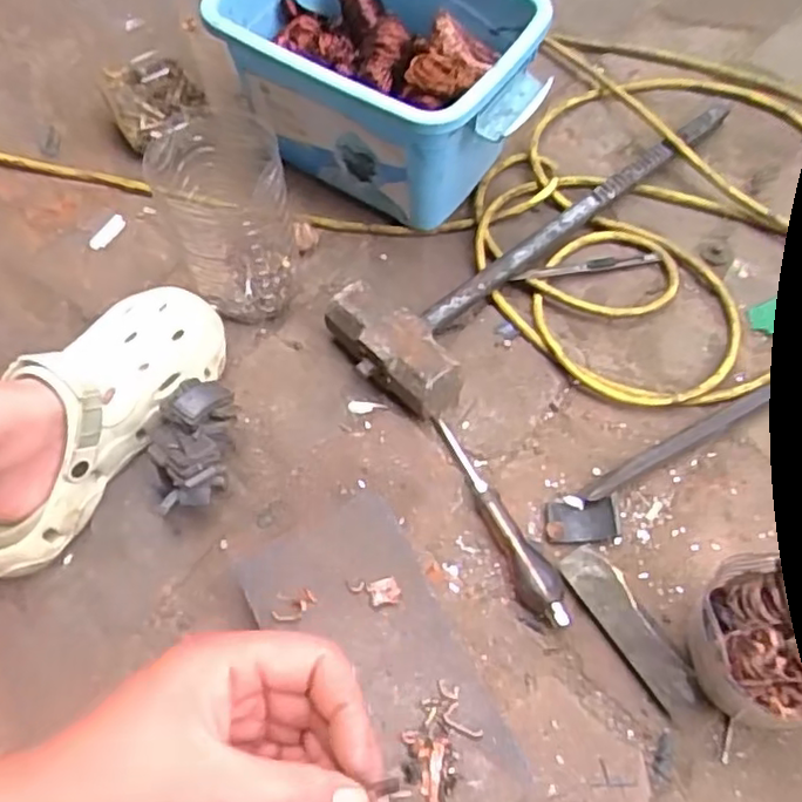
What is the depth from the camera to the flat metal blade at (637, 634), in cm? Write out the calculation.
Opposite edges: (571, 551), (693, 712)
Real span across the view: about 14.9 cm
Apparent span = sqrt((693 - 571)^2 + (712 - 551)^2) = 202 px
Focal length: about 750 px
Distance from the camera = focal length * real span / apparent span = 750 * 14.9 / 202 = 55.3 cm
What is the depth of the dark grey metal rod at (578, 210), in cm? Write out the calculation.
Opposite edges: (427, 325), (728, 107)
Real span across the view: about 35.6 cm
Apparent span = sqrt((728 - 427)^2 + (325 - 107)^2) = 372 px
Distance from the camera = focal length * real span / apparent span = 750 * 35.6 / 372 = 71.8 cm
